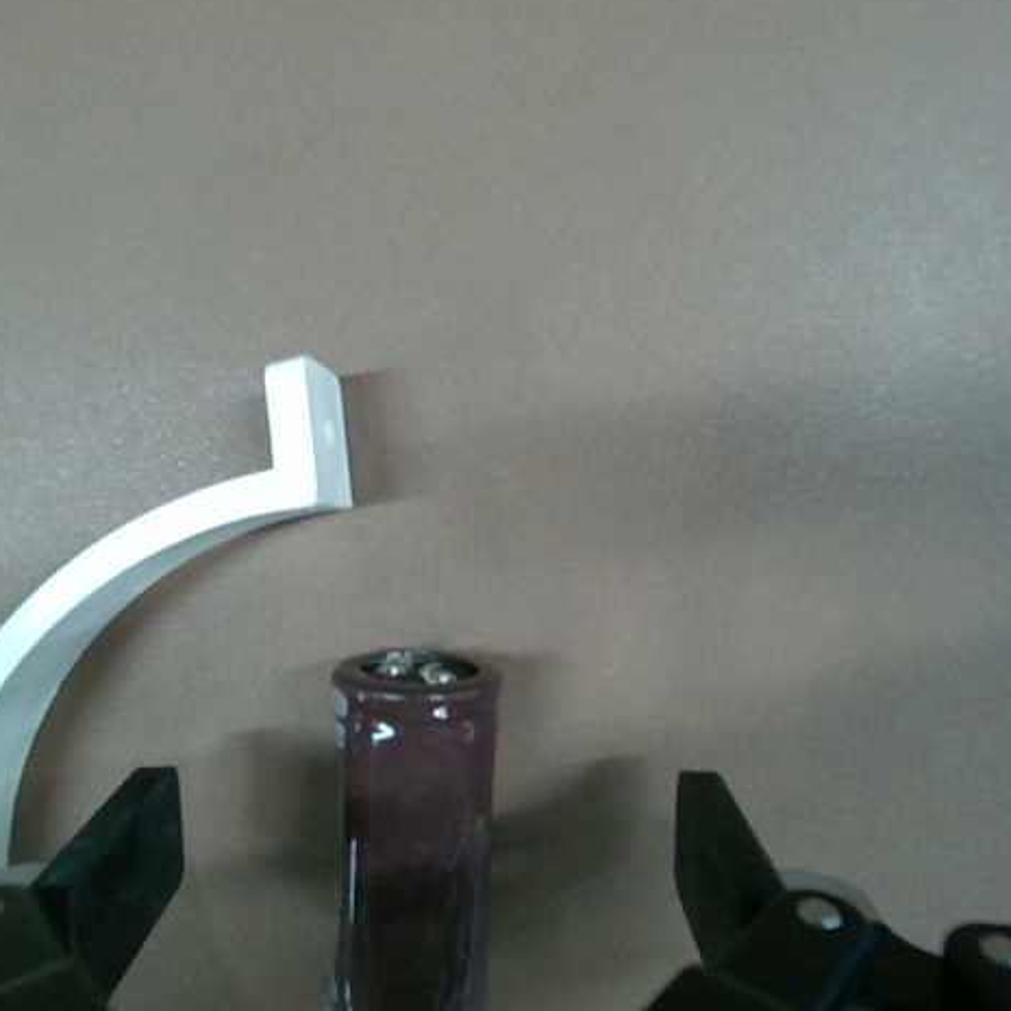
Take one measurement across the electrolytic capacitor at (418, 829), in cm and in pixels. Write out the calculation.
Physical size ≈ 2.5 cm
Edge pixels: (342, 828), (490, 830)
Apparent size = √((490 - 342)² + (830 - 828)²) = 148 px
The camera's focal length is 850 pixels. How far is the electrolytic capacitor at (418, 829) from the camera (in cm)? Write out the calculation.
Distance = focal length × physical size / apparent size = 850 × 2.5 / 148 = 14.4 cm
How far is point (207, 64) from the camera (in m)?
0.161
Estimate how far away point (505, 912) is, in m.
0.166
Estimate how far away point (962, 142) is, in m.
0.157
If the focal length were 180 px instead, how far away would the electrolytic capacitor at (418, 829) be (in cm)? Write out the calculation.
Distance = focal length × physical size / apparent size = 180 × 2.5 / 148 = 3.0 cm
